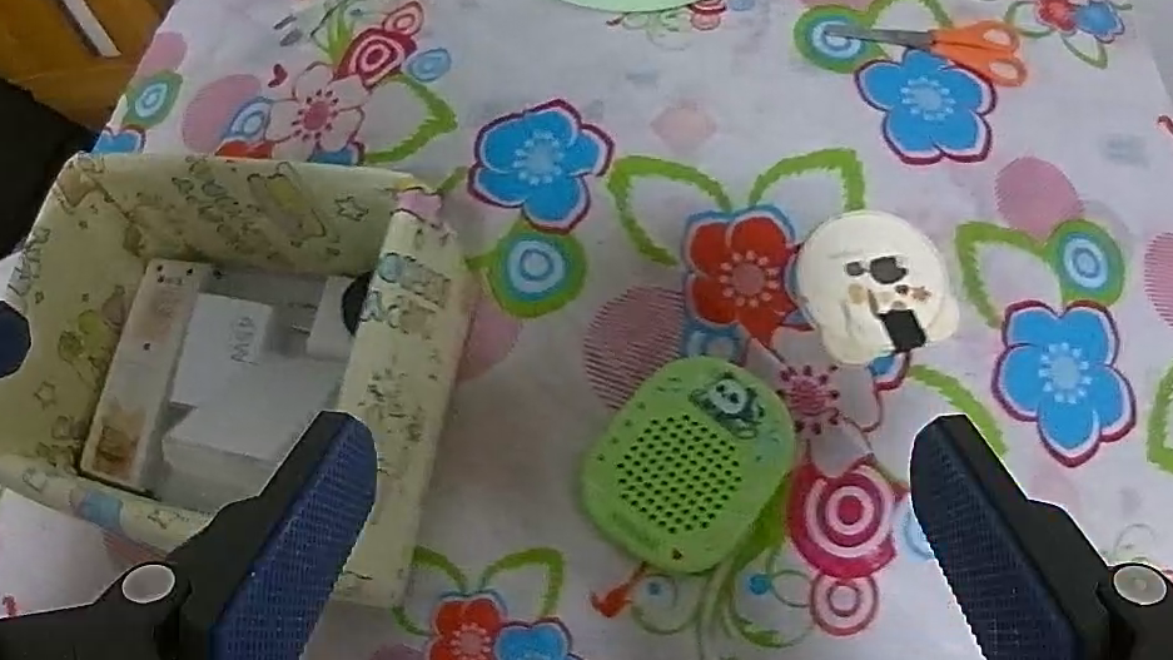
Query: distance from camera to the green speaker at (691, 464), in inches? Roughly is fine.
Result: 12 in
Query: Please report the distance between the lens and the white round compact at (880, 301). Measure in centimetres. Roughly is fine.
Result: 34 cm
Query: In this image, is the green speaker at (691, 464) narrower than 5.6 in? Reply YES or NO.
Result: YES
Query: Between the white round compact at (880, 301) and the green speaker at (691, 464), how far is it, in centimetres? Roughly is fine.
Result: 11 cm
